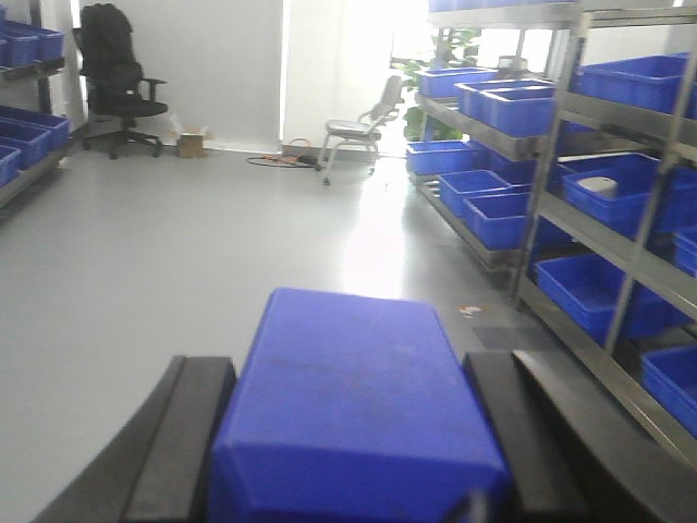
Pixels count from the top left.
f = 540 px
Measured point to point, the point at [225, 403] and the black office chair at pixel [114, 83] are 15 feet apart.
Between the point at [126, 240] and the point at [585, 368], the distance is 7 feet.
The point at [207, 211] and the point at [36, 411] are 6 feet apart.
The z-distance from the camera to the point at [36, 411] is 5 feet.
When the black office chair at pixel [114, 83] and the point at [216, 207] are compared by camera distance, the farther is the black office chair at pixel [114, 83].
